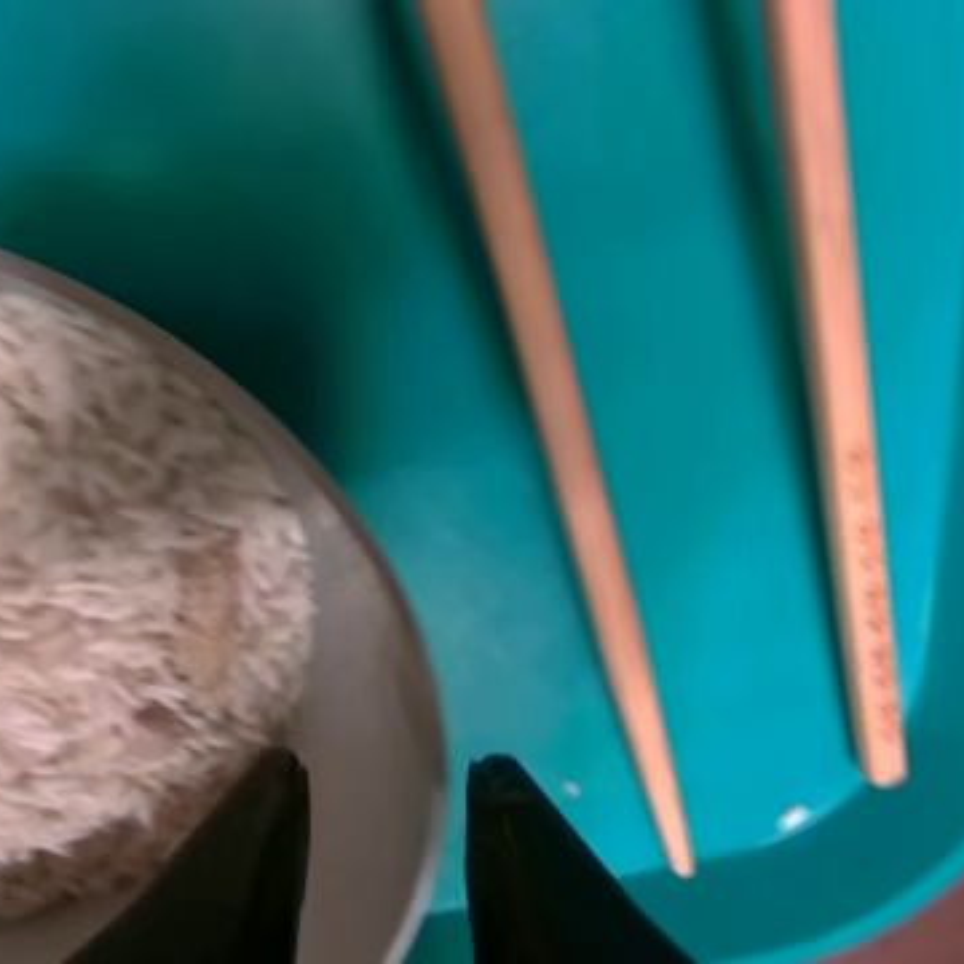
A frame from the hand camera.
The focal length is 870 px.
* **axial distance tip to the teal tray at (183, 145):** 47 millimeters
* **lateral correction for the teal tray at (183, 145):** left
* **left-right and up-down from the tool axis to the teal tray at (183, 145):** left 26 millimeters, up 62 millimeters
